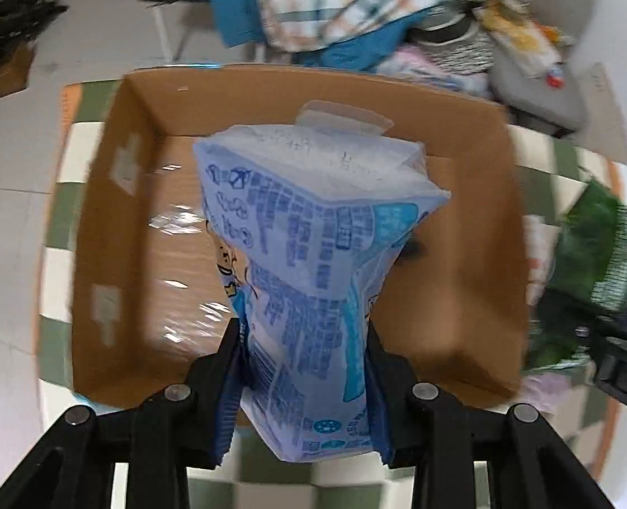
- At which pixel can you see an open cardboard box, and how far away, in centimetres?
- (116, 214), 25.0 centimeters
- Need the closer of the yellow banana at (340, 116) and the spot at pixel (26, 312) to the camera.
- not in view
